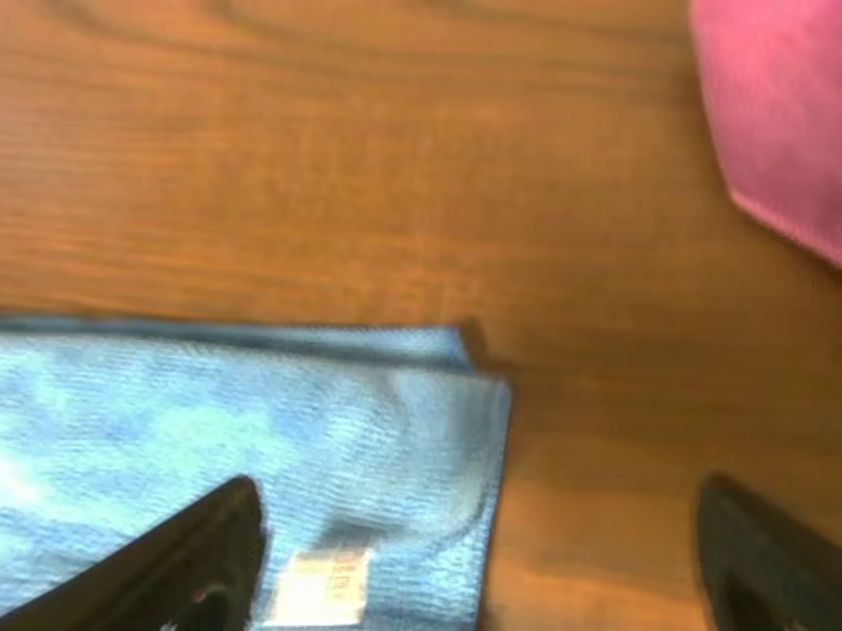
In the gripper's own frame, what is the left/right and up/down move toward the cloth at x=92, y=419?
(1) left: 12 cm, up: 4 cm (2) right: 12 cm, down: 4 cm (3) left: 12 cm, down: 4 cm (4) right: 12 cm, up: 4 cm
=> 3
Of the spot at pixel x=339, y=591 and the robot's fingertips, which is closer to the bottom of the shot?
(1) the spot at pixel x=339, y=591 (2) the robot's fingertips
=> 1
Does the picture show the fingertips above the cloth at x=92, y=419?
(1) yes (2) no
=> 2
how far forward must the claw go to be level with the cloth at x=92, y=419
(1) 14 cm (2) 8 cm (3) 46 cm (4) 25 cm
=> 2
